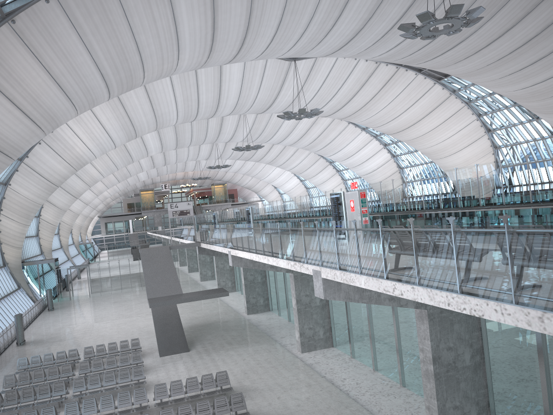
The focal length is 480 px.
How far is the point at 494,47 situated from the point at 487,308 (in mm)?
31657

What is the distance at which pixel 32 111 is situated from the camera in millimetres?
23403

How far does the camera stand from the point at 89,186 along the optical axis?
6037 centimetres

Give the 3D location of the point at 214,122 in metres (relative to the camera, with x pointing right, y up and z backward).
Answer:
(-7.79, 10.65, -60.32)

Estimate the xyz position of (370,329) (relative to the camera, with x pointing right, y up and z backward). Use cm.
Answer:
(360, -465, -1830)

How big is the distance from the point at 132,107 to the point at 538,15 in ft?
99.5

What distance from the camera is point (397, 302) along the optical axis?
11789 mm

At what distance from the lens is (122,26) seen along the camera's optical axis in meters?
22.4

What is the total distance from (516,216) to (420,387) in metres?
11.8

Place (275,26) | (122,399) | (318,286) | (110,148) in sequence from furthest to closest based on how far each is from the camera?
(110,148) > (275,26) > (122,399) > (318,286)

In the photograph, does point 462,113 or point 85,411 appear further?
point 462,113

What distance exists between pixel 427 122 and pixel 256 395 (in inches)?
1614

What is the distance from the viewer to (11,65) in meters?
20.8

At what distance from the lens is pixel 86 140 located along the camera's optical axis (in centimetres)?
4015

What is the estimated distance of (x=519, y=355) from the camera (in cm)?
1137

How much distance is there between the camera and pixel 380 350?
17822 millimetres

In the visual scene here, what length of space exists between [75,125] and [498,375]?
35.4 metres

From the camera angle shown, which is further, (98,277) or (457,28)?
(98,277)

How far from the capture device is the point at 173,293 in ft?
76.1

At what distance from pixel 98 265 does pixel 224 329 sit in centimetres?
2413

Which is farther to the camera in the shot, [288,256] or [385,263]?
[288,256]

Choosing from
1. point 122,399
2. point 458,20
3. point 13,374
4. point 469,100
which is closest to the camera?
point 122,399

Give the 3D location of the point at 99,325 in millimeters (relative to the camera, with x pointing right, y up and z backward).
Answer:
(-11943, -7932, -32340)
